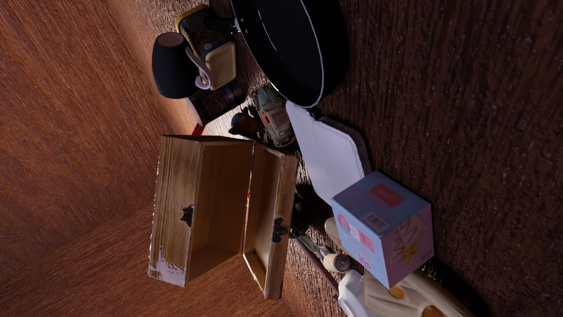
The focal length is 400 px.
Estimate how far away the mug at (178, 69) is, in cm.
73.7
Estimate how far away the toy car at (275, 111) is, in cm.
67.6
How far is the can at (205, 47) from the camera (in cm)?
78.5
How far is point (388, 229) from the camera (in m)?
0.460
